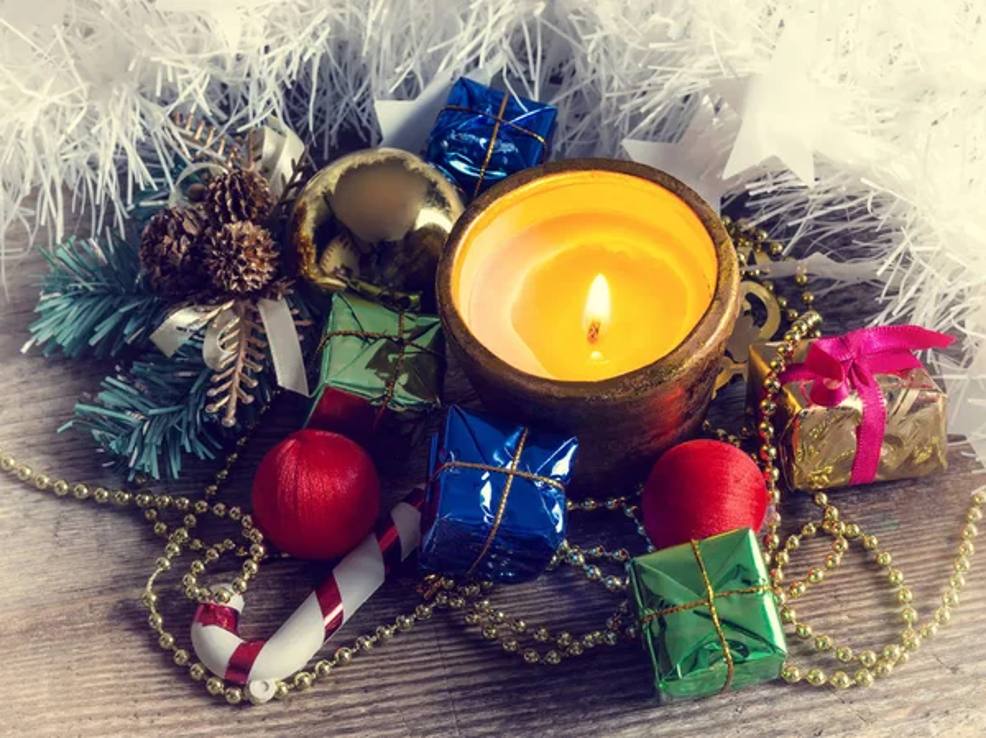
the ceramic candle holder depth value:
417mm.
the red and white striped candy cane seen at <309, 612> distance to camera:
441mm.
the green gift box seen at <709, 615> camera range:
410mm.
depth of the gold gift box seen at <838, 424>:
447mm.
